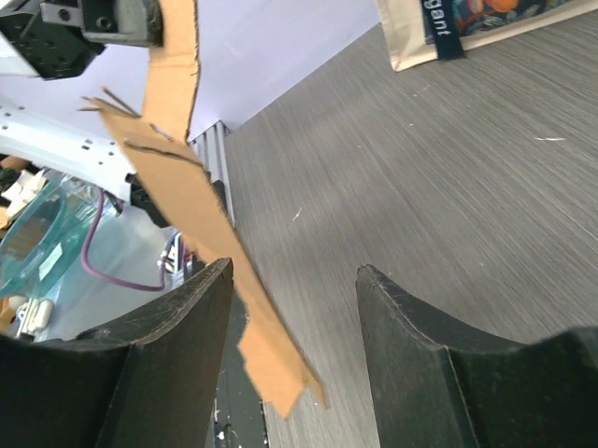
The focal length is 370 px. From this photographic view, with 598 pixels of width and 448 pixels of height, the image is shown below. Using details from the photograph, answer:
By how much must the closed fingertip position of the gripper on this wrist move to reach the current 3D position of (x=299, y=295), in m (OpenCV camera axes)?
(0.002, 0.064, 0.268)

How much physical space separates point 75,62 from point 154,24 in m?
0.211

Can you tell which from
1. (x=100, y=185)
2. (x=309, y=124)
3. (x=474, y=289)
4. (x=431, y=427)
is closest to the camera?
(x=431, y=427)

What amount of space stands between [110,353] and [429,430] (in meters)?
0.060

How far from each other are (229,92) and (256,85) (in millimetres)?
58

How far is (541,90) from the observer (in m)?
0.388

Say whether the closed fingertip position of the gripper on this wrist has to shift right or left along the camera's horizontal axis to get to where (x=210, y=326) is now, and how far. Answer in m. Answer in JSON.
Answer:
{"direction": "left", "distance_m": 0.024}

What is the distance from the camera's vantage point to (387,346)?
0.094m

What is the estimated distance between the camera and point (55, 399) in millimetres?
46

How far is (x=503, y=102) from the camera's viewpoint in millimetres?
407

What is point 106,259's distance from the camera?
0.736m

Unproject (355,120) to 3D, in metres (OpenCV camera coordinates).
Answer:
(0.081, -0.151, 0.537)

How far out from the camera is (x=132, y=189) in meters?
0.463

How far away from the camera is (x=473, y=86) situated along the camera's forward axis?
0.445 m

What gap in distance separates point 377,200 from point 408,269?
0.335 feet

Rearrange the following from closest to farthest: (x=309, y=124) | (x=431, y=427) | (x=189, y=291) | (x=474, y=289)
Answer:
(x=431, y=427) < (x=189, y=291) < (x=474, y=289) < (x=309, y=124)

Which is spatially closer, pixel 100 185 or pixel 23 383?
pixel 23 383

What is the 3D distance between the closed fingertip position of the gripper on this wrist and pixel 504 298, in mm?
231

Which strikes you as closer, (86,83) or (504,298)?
(504,298)

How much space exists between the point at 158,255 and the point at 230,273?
54.0cm

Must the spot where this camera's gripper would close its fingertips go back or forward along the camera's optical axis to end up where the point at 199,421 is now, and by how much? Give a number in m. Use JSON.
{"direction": "back", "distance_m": 0.050}

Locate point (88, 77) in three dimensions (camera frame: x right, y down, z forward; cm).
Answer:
(-39.5, -27.3, 67.4)

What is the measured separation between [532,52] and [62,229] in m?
0.844

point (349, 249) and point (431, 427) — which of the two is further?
point (349, 249)

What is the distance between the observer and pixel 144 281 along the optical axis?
0.612 m

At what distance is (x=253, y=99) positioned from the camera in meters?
0.764

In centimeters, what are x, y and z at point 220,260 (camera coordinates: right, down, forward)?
(-3.0, 1.4, 14.0)
